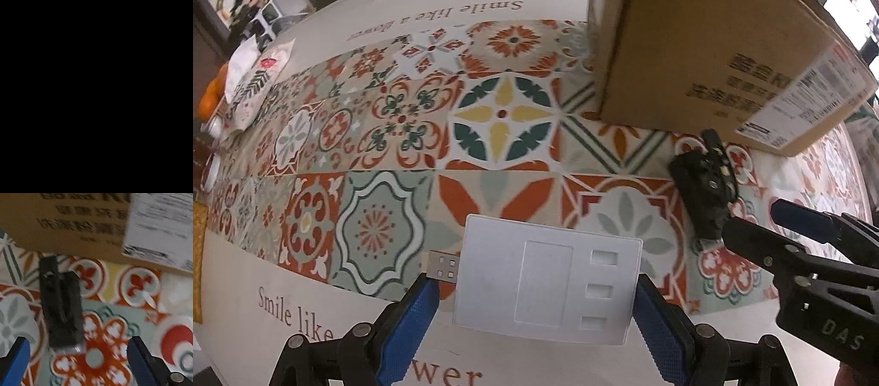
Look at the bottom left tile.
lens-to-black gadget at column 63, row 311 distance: 13.6 cm
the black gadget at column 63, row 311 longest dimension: 7.0 cm
